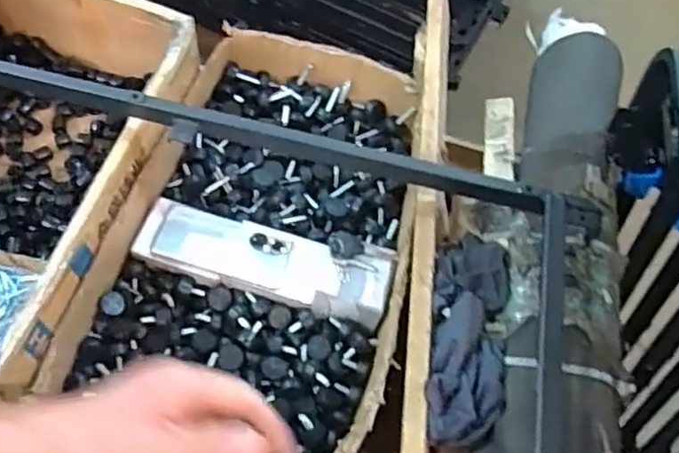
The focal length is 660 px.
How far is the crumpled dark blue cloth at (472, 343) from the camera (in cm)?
66.7
